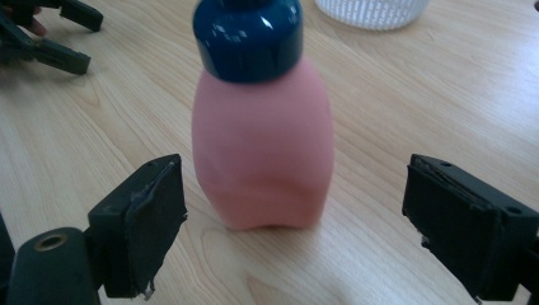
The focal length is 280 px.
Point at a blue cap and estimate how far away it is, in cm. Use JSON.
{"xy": [248, 31], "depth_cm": 8.3}
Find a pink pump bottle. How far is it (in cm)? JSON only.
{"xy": [262, 127], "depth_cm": 10.2}
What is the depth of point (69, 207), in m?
0.199
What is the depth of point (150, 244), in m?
0.073
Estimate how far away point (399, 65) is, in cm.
26.0
